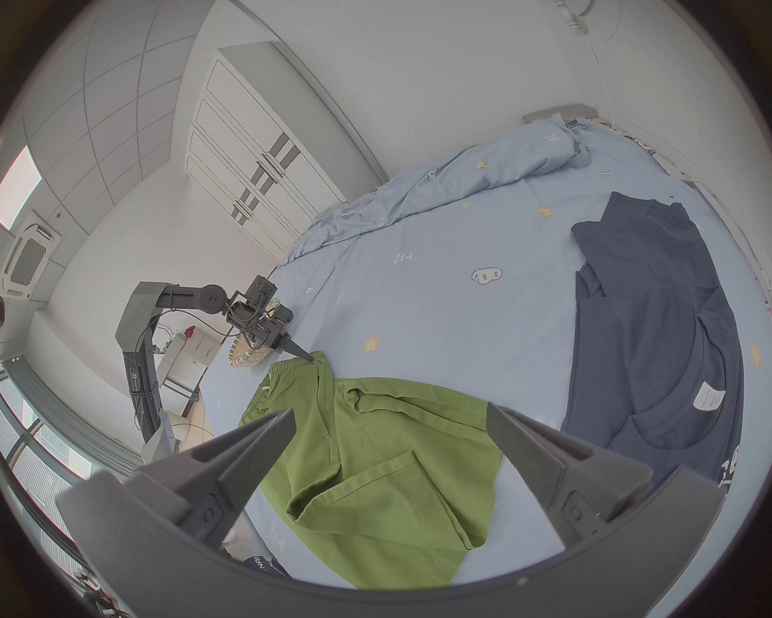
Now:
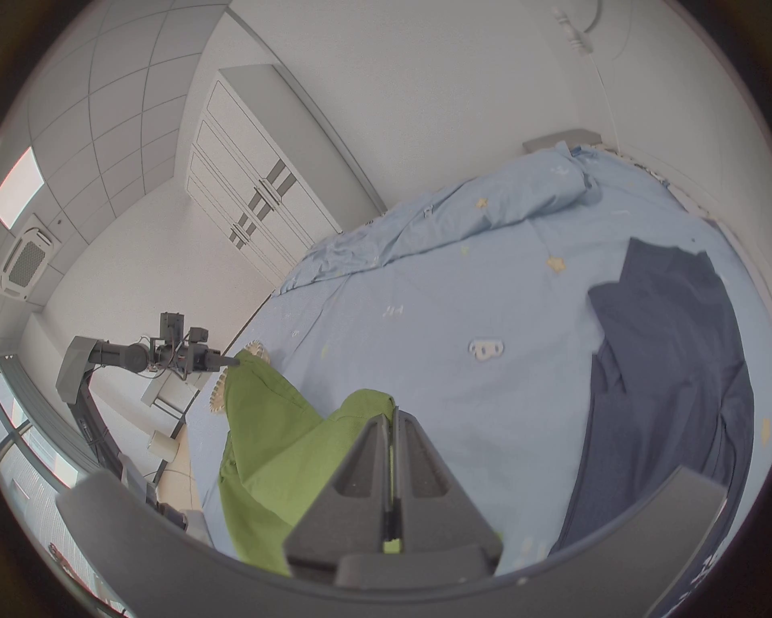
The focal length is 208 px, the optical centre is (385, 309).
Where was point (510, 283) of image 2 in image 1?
[506, 228]
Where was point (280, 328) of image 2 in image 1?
[292, 289]
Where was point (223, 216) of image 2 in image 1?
[225, 193]
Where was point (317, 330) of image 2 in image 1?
[331, 283]
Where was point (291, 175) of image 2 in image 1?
[294, 147]
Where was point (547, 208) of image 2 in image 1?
[540, 169]
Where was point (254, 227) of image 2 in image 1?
[257, 202]
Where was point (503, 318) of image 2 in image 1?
[500, 253]
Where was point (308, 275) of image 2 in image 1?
[316, 241]
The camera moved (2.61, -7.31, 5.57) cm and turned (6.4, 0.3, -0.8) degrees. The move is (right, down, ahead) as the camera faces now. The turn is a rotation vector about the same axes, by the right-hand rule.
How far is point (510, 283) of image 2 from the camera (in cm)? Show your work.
Match in image 1: (506, 228)
Lens distortion: too large to triangulate
Depth by eye ≈ 32.5 cm
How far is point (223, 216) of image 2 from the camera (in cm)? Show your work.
Match in image 1: (225, 193)
Lens distortion: too large to triangulate
Depth by eye ≈ 169.0 cm
